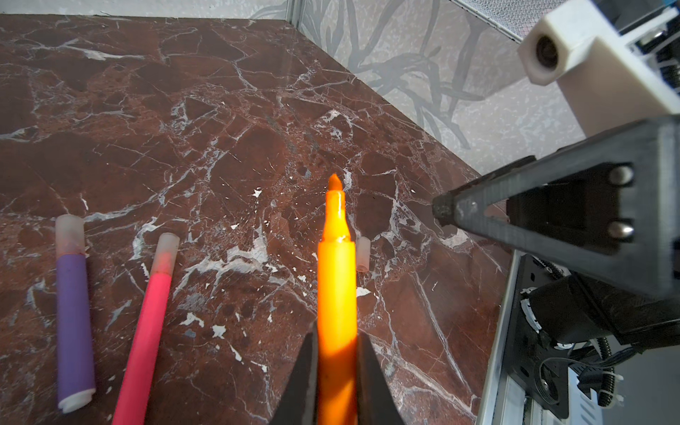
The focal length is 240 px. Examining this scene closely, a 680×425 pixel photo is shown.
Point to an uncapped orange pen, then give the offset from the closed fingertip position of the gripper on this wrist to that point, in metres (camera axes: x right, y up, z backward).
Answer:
[336,279], offset (0.000, 0.027, 0.005)

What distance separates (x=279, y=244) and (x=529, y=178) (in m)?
0.215

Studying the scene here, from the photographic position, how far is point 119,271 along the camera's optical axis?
194 mm

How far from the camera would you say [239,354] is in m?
0.189

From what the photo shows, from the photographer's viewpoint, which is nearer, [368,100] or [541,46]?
[541,46]

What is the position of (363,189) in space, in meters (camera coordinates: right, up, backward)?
(0.035, 0.030, -0.349)

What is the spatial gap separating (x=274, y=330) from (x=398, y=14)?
0.632 meters

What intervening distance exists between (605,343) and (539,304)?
12.3 cm

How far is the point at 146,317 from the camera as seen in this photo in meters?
0.172

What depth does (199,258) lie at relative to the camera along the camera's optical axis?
220mm

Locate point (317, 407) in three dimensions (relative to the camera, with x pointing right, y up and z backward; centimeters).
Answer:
(-0.5, -4.6, -6.0)

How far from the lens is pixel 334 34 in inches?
25.15

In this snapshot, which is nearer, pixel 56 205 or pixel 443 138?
pixel 56 205

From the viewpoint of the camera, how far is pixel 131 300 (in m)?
0.186

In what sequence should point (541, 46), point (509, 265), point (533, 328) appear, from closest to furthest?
point (541, 46) → point (533, 328) → point (509, 265)

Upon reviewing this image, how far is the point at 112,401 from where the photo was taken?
0.501 feet

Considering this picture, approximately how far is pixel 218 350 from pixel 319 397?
161mm

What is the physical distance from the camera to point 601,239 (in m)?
0.111
